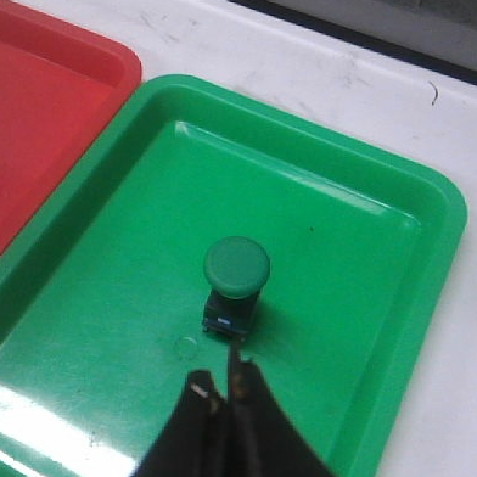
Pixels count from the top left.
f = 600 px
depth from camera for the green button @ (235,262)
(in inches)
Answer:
13.1
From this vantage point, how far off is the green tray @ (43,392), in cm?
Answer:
36.6
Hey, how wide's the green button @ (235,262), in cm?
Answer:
3.6
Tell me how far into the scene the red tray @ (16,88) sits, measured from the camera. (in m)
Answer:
0.494
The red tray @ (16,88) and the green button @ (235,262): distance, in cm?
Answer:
27.5
